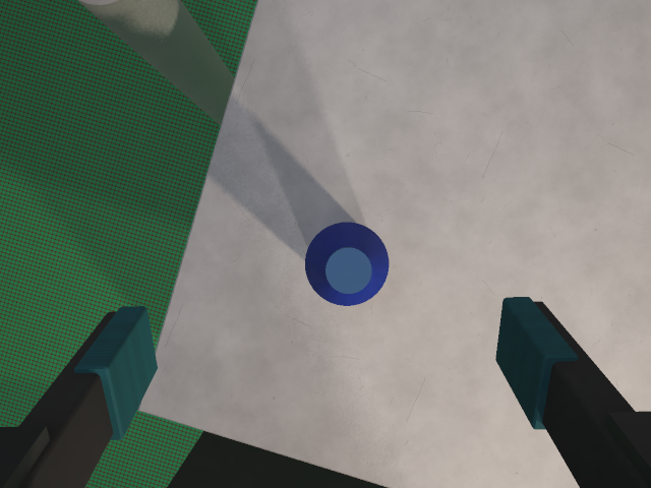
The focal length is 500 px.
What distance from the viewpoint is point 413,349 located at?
0.527 metres

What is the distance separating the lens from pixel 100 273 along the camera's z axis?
1349 mm

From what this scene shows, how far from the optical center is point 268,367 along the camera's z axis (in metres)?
0.531

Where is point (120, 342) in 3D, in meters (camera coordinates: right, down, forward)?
(-0.051, 0.024, 0.125)

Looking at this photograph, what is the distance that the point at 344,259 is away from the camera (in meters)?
0.326

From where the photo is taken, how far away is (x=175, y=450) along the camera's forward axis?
1360 millimetres

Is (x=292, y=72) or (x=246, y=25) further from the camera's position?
(x=246, y=25)

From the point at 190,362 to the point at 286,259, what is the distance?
14.9 centimetres

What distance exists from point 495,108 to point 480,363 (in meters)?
0.265

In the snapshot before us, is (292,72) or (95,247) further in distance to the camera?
(95,247)

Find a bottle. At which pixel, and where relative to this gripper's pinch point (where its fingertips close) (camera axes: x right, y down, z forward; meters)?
(347, 263), offset (0.014, -0.013, 0.180)

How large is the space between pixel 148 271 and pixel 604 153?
3.733 feet

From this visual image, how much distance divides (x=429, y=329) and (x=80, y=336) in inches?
44.92

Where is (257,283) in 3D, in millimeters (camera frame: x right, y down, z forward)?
(-71, 41, 528)

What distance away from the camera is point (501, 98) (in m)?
0.516

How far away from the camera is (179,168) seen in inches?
52.54

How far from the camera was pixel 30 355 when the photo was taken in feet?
4.463
